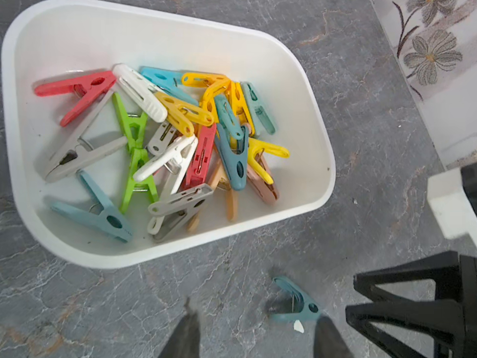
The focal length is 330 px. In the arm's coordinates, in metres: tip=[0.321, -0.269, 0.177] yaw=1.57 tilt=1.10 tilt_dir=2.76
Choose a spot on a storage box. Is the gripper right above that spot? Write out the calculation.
Storage box: pixel (16, 55)
Going straight down, the gripper lands at: (106, 334)
Offset right in the image ≈ -0.090 m
Offset up in the image ≈ 0.128 m
Image right, in the arm's axes = (cos(yaw), sin(yaw)) = (cos(1.57), sin(1.57)) = (0.001, 1.000)
Image up, in the arm's axes = (-sin(yaw), cos(yaw)) = (-1.000, 0.001)
Move = offset right × image right + offset up × image up = -0.090 × (0.001, 1.000) + 0.128 × (-1.000, 0.001) = (-0.128, -0.090) m
Target = tip + move = (0.321, -0.269) + (-0.128, -0.090) = (0.193, -0.359) m
Distance to move = √((-0.128)² + (-0.090)²) = 0.156 m
Lined up (within 0.02 m)? 0.156 ≥ 0.02, so no
